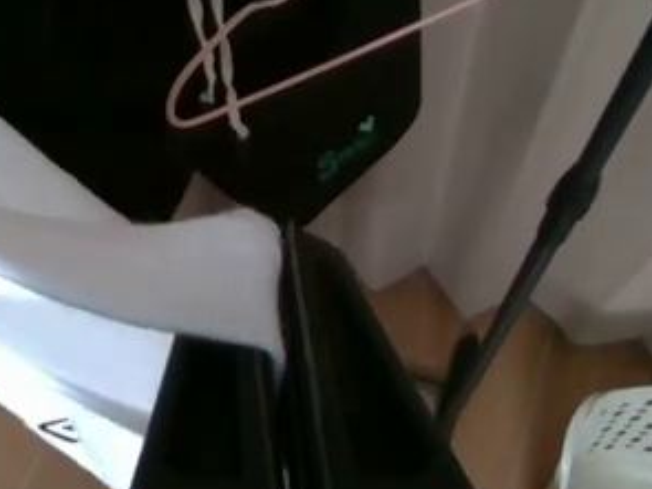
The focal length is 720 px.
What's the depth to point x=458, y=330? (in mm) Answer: 1461 millimetres.
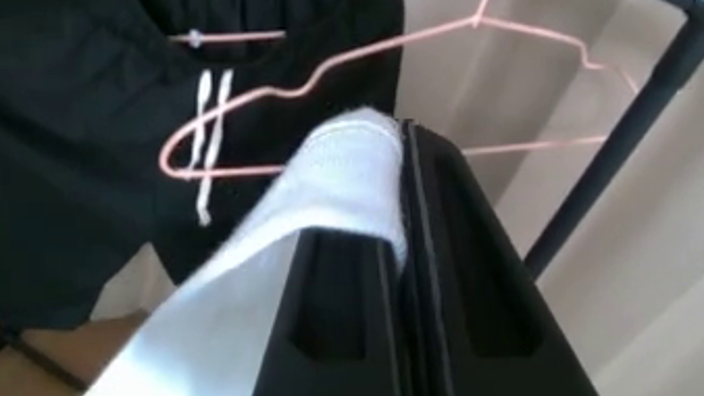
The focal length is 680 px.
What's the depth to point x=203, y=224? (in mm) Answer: 741 millimetres.
